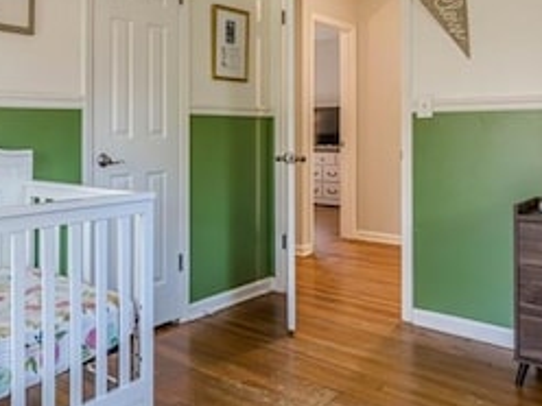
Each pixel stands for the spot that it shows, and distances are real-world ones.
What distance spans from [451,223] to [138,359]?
188cm

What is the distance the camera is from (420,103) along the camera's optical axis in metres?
3.18

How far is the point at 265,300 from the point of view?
12.0 ft

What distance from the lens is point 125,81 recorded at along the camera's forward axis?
2.67m

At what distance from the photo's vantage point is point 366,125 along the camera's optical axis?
562cm

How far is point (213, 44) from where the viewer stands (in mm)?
3197

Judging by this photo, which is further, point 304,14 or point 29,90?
point 304,14

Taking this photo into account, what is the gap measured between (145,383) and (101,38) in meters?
1.54

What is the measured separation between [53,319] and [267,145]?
7.59 feet

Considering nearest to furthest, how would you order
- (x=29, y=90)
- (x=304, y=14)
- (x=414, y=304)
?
(x=29, y=90), (x=414, y=304), (x=304, y=14)

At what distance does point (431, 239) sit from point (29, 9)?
91.8 inches

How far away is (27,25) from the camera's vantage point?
7.04 ft

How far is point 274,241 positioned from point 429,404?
1580 mm

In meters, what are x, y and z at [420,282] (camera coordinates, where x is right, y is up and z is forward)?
(0.74, -0.39, 3.32)

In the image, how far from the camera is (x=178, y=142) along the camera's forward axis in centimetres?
302

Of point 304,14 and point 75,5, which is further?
point 304,14

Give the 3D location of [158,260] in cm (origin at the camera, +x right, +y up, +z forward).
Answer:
(-61, -29, 298)

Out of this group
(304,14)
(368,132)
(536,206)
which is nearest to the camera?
(536,206)

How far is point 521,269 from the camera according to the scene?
2.62m

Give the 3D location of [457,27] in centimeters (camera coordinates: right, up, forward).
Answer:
(91, 92, 301)

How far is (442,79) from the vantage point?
10.2ft

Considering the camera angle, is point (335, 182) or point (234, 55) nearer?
point (234, 55)

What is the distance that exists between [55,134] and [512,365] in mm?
2258
